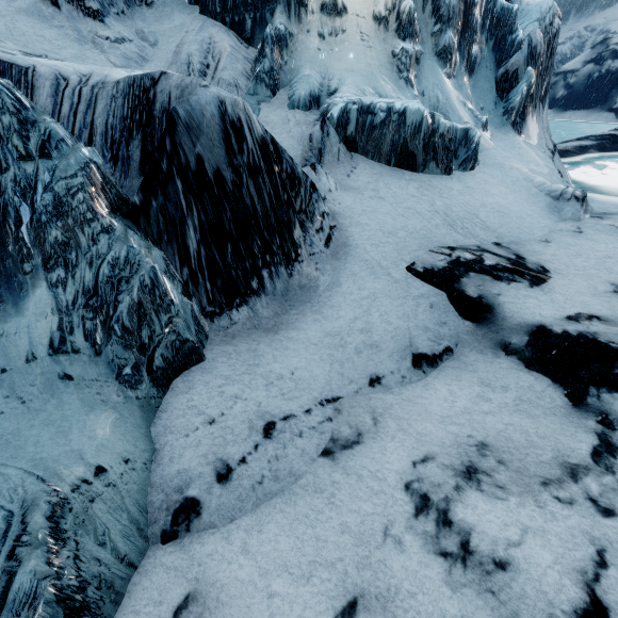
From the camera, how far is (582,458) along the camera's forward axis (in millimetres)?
3322

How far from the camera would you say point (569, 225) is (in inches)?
327

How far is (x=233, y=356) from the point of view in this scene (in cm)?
427

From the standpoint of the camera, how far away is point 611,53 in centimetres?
3129

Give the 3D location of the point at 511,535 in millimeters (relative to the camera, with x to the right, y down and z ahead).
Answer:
(1711, 1906, 2816)

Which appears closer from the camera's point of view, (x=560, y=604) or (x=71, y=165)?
(x=560, y=604)

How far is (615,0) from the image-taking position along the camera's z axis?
5842 centimetres

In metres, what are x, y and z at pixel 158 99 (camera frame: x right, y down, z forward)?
(-1.90, -2.65, 4.38)

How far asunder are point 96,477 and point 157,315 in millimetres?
1556

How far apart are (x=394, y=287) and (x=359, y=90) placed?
6544mm

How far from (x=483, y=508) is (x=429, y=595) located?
873 millimetres

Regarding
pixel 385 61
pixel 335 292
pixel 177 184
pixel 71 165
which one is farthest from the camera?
pixel 385 61

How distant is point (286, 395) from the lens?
404 cm

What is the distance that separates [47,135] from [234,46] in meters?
7.96

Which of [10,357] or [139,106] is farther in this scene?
[139,106]

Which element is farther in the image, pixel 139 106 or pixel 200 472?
pixel 139 106

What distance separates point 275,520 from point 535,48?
57.0ft

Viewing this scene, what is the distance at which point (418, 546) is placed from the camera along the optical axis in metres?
2.84

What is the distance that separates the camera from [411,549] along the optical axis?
2827mm

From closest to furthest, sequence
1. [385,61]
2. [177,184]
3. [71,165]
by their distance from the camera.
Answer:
1. [71,165]
2. [177,184]
3. [385,61]

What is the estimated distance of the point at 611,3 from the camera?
58834 millimetres

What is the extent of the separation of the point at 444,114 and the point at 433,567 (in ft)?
38.9

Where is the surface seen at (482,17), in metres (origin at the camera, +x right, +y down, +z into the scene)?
(6.03, -10.13, 11.88)
